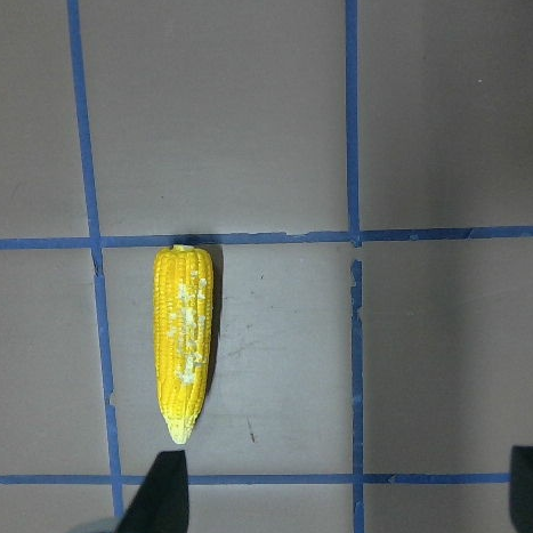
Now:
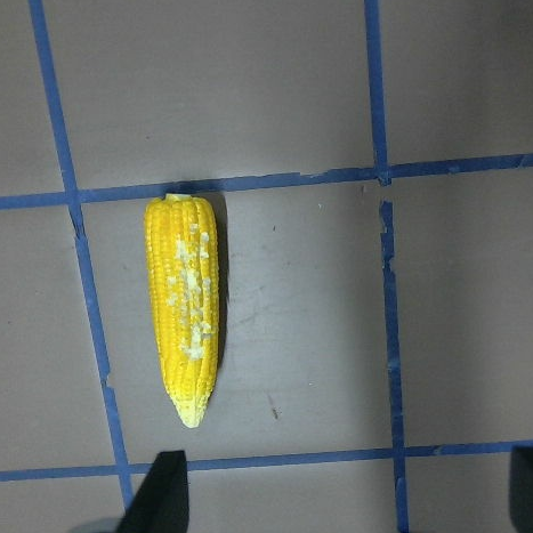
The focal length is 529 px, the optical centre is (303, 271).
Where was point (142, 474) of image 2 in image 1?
[132, 485]
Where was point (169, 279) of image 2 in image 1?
[170, 314]
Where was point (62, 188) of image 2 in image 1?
[87, 234]
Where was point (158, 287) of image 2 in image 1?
[160, 321]
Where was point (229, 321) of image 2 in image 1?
[219, 353]
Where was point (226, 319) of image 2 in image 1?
[216, 351]
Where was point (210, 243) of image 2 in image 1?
[207, 287]
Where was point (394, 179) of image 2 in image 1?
[364, 242]
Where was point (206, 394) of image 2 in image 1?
[194, 415]
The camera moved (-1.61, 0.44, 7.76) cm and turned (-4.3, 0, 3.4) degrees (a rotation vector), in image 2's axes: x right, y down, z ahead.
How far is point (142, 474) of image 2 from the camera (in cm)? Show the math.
Same point in image 1: (132, 485)
Lens distortion: small
Without the rotation = (132, 485) rotated by (4.3, 0, -3.4) degrees = (148, 449)
Parallax in y = 449 - 474 = -25 px
Pixels from centre = 449 - 271 = 178 px
Depth = (focal length * move down - pixels from centre * move ahead) / parallax = (529 * 0.44 - 178 * 7.76) / (-25) = (232.76 - 1381.28) / (-25) = -1148.52 / (-25) = 45.9 cm
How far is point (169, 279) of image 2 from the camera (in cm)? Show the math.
Same point in image 1: (170, 314)
Lens distortion: small
Without the rotation = (170, 314) rotated by (4.3, 0, -3.4) degrees = (172, 282)
Parallax in x = 172 - 169 = 3 px, too small to triangulate
Estimated depth ≈ 37.6 cm
